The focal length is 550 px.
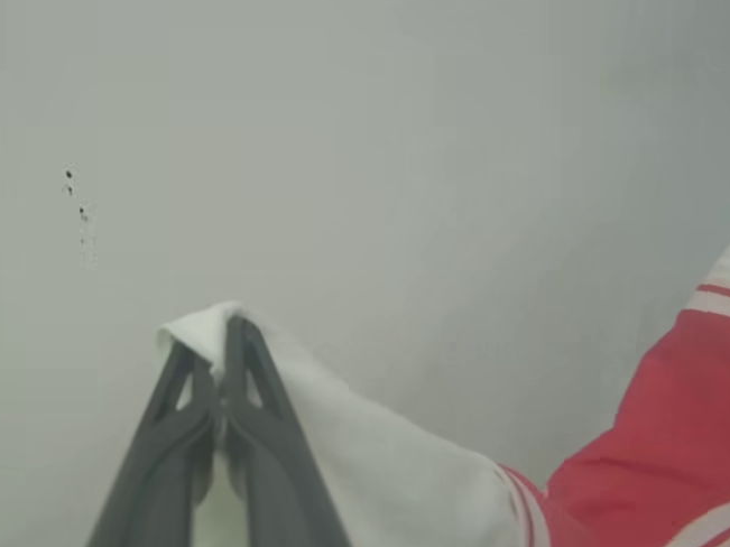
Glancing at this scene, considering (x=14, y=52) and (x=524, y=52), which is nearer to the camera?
(x=14, y=52)

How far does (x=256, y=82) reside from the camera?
1.359 feet

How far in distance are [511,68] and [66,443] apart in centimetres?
50.6

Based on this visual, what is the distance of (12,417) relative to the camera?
333 mm

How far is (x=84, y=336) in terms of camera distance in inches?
14.05

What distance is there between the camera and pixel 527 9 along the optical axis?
0.569 metres

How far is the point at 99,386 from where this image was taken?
36.5 centimetres

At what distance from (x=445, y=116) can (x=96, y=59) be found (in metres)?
0.303

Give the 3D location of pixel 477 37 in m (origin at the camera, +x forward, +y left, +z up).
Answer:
(0.524, -0.096, 0.209)

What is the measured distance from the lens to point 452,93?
513 millimetres

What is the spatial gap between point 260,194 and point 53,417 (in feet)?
0.741

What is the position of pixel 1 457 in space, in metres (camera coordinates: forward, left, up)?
(0.330, 0.248, -0.128)

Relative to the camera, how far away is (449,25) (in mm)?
506

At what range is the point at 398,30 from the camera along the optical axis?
0.477 metres

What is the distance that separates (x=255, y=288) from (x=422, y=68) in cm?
23.3

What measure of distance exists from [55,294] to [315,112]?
0.241 m

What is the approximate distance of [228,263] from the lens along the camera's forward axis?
410mm

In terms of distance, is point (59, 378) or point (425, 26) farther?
point (425, 26)

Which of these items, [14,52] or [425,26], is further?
[425,26]

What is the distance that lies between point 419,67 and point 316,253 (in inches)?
6.99

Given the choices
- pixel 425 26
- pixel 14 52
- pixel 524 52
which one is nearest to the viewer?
pixel 14 52

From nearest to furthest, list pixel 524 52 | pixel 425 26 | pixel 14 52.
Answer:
pixel 14 52 < pixel 425 26 < pixel 524 52

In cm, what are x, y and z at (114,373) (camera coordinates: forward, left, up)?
(37.0, 17.9, -7.3)
